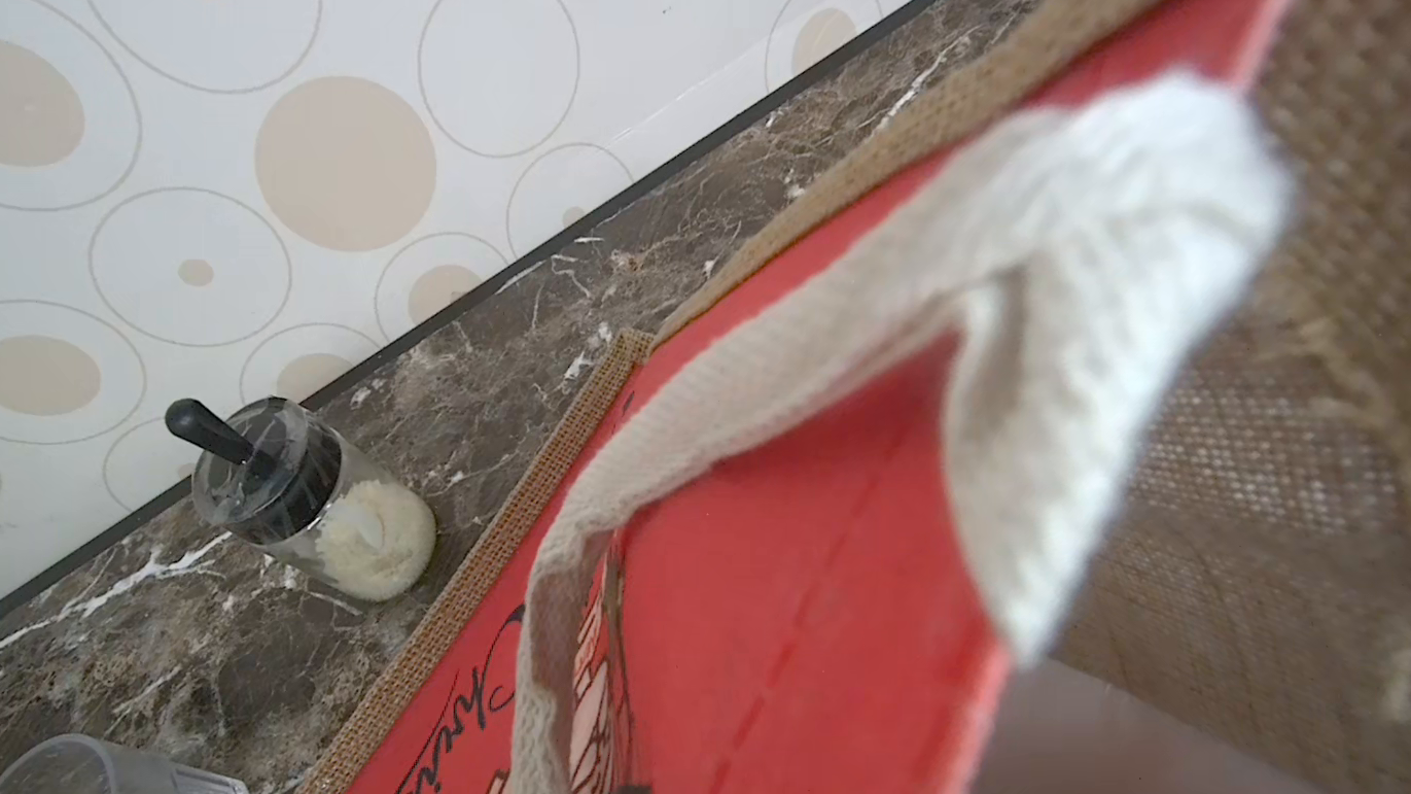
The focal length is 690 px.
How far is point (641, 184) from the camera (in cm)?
51.8
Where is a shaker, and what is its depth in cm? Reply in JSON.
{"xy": [286, 484], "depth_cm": 30.8}
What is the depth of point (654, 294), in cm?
44.4
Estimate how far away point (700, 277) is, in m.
0.439
